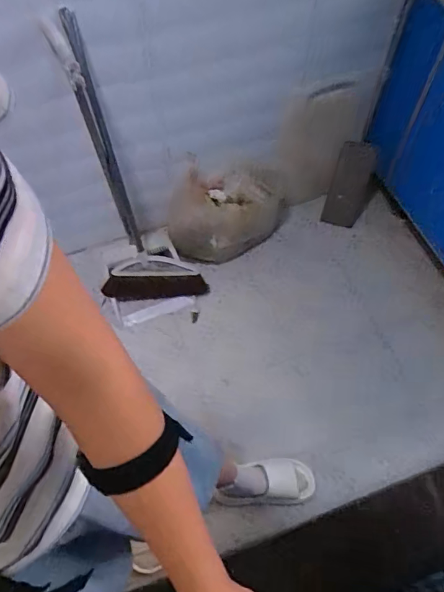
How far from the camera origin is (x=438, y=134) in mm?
1222

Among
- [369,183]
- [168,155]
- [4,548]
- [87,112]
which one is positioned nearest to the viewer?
[4,548]

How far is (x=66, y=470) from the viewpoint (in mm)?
390

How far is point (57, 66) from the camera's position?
961mm

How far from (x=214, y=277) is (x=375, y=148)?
64.5 cm

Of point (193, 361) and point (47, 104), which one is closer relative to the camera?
point (47, 104)

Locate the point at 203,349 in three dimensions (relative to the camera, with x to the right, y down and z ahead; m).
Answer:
(-0.059, 0.174, 1.401)

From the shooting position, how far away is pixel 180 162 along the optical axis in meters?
1.34

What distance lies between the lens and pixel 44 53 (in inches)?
37.88

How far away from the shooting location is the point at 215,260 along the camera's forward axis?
4.749 ft

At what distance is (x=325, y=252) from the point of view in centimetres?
149.3

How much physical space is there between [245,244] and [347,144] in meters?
0.44

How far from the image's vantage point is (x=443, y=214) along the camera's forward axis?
1398mm

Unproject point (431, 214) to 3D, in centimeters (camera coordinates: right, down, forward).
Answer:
(69.6, -27.0, 142.9)

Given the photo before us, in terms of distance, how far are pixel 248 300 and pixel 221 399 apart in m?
0.34

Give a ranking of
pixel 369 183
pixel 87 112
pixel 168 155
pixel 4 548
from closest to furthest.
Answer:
1. pixel 4 548
2. pixel 87 112
3. pixel 168 155
4. pixel 369 183

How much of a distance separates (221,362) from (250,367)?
0.10 meters

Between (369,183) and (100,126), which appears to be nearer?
(100,126)

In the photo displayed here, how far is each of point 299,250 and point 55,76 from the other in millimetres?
898

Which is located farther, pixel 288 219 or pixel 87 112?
pixel 288 219

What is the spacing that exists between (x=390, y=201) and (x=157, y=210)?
795 millimetres

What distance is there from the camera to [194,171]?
4.375 ft

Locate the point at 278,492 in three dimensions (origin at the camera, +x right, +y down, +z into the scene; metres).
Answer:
(0.152, 0.525, 1.152)
